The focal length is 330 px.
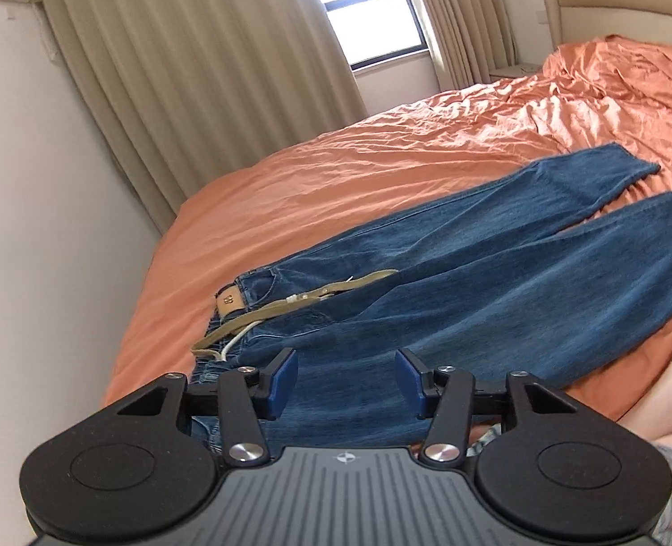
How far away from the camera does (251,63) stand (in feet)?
4.643

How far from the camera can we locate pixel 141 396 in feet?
0.261

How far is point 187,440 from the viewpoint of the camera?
0.202 feet

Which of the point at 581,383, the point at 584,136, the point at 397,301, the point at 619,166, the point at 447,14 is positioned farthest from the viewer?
the point at 447,14

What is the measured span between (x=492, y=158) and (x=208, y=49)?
4.774ft

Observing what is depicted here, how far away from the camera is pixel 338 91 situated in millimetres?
1573

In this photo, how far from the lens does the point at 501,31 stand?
153.7cm

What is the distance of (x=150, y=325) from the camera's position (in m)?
0.622

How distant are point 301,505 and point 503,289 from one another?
1.348 feet

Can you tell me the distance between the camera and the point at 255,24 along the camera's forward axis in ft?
4.279

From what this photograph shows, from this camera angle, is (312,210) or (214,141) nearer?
(312,210)

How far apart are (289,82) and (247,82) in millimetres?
216

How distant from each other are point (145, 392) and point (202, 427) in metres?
0.269

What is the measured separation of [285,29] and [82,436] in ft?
5.908

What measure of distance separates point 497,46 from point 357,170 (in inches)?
65.76

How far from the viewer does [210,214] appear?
3.147ft

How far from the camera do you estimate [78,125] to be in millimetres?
1144

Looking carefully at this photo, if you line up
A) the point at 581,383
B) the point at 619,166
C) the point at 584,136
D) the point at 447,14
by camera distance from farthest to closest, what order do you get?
1. the point at 447,14
2. the point at 584,136
3. the point at 619,166
4. the point at 581,383

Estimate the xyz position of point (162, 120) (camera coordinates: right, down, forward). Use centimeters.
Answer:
(-89.9, -79.1, 143.9)

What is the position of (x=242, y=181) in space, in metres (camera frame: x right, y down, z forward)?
(-0.324, -0.314, 1.100)

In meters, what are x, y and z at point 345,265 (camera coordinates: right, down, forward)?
(0.015, -0.012, 0.545)

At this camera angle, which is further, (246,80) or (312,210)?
(246,80)

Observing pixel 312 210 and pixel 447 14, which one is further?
pixel 447 14
